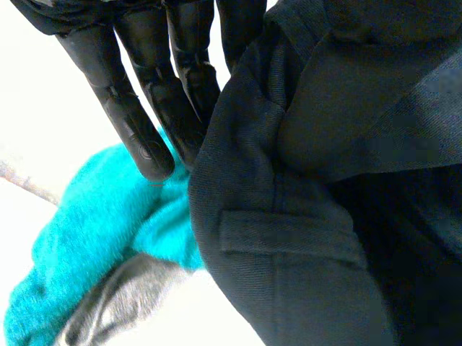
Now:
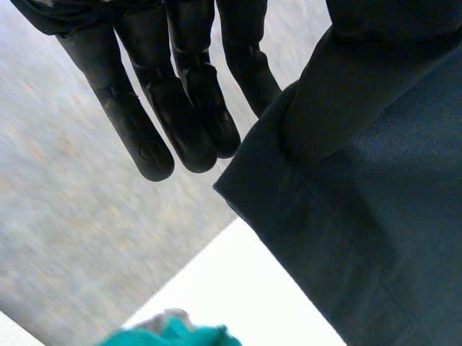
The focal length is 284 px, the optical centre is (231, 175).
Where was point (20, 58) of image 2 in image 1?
out of view
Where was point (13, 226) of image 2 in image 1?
out of view
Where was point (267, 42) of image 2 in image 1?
out of view
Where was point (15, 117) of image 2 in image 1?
out of view
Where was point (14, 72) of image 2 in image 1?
out of view
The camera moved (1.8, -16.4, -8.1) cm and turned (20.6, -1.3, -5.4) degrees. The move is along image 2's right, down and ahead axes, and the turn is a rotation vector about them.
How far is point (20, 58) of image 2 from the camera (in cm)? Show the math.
Match in image 1: out of view, so can't triangulate
Depth: about 58.2 cm
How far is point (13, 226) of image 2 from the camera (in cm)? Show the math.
Match in image 1: out of view, so can't triangulate
Depth: about 59.5 cm
